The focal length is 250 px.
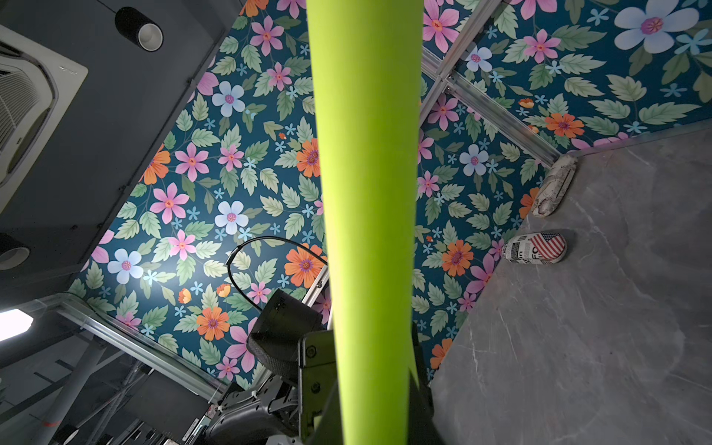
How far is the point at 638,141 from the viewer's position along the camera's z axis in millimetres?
503

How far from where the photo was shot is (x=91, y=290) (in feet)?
2.187

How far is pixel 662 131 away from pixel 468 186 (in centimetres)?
38.6

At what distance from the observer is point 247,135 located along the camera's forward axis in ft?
2.277

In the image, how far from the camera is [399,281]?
0.051 meters

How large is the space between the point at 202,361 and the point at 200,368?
1.7 cm

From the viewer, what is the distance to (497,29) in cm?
51.6

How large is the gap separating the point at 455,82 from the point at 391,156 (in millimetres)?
782

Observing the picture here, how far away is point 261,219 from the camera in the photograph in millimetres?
706

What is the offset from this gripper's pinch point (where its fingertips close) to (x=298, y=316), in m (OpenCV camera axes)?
(-0.071, 0.044, 0.159)

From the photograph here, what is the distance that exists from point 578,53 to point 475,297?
601 millimetres

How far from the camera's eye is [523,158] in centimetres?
76.2

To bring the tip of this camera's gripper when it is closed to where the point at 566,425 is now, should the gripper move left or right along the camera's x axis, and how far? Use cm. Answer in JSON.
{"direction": "right", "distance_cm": 28.4}

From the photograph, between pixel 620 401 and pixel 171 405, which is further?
pixel 171 405

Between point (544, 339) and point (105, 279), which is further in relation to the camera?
point (105, 279)

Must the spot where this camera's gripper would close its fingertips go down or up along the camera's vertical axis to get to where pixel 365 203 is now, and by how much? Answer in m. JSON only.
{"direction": "up", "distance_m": 0.053}

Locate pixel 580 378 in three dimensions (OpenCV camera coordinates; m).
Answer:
(0.319, 0.227, 0.373)

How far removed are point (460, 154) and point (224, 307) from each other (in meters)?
0.799

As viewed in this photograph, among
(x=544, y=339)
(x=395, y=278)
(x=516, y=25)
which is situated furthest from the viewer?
(x=516, y=25)

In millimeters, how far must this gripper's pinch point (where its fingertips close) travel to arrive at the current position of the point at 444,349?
783

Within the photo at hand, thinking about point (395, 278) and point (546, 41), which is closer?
point (395, 278)

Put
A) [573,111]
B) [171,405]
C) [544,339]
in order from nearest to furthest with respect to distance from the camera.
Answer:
[544,339] < [573,111] < [171,405]

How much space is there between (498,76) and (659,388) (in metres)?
0.615

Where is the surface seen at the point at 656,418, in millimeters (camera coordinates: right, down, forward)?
(332, 218, 286)

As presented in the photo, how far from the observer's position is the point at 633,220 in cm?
42.8

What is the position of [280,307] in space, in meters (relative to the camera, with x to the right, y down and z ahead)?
(-0.088, 0.085, 0.251)

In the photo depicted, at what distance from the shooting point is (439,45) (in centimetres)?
64.5
